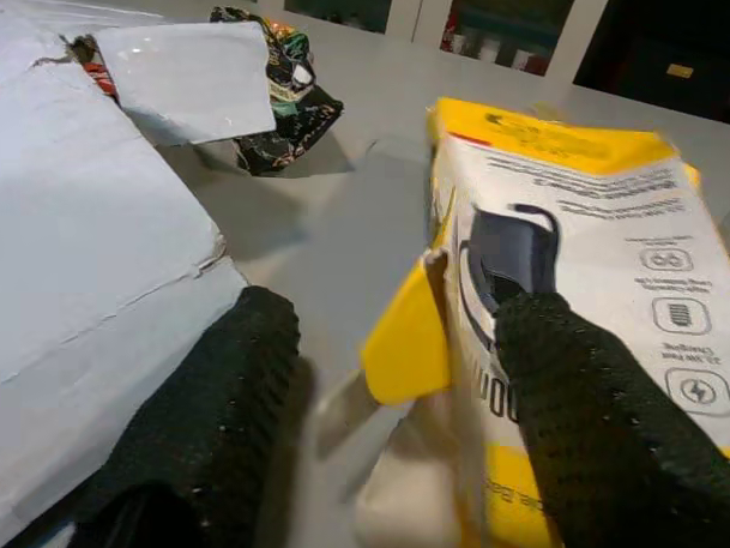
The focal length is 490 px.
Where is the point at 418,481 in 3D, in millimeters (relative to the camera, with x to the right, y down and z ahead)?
(10, 39, 91)

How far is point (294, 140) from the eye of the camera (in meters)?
0.196

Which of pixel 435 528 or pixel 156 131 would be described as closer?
pixel 435 528

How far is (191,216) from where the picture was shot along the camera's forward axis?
93 millimetres

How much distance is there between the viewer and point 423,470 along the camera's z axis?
0.306ft

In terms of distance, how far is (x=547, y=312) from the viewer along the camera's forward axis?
88 millimetres

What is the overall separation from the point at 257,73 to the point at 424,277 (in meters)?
0.082

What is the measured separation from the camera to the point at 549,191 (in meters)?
0.170

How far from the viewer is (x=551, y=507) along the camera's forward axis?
0.075 meters

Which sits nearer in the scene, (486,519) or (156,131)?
(486,519)

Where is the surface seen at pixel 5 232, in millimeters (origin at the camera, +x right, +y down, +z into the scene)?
(-60, -7, 80)

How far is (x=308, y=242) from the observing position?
0.507 ft

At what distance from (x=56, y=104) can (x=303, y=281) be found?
7.1 cm

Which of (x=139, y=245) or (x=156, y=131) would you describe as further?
(x=156, y=131)

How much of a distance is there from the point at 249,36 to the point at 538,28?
3.098 feet

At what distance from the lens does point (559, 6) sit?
2.894 ft

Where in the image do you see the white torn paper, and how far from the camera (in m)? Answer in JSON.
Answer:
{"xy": [66, 202], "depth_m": 0.088}

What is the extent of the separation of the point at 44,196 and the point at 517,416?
0.312 ft

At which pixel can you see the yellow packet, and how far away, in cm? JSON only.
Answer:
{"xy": [581, 226], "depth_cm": 15.3}
